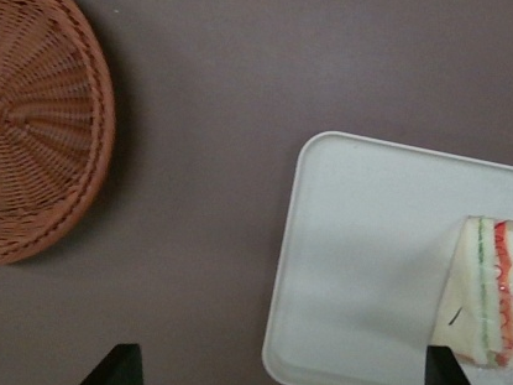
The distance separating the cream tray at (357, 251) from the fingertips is 323 mm.
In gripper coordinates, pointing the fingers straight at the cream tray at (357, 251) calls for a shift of 48 mm right and 55 mm down.
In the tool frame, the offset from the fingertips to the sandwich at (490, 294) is 170 mm right, 85 mm down and 274 mm forward.
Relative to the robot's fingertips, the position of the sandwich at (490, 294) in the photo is higher.
